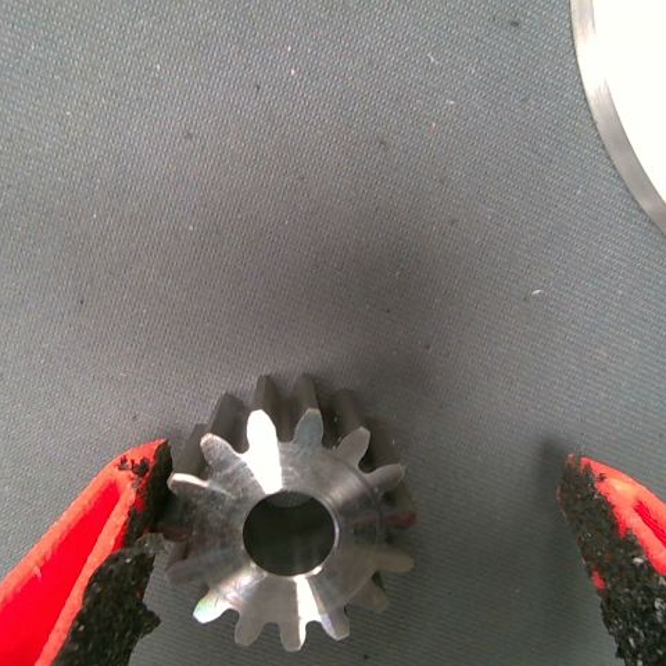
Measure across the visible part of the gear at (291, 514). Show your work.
Real span ≈ 3.6 cm
Edge pixels: (192, 514), (412, 514)
Span in the image = 412 - 192 = 220 px
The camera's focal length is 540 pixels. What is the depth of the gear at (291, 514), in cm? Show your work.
Depth = focal length * real span / span in the image = 540 * 3.6 / 220 = 8.8 cm
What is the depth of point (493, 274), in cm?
11.1
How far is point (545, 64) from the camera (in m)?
0.105
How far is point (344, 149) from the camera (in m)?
0.105
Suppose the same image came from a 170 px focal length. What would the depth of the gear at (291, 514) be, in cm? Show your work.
Depth = focal length * real span / span in the image = 170 * 3.6 / 220 = 2.8 cm
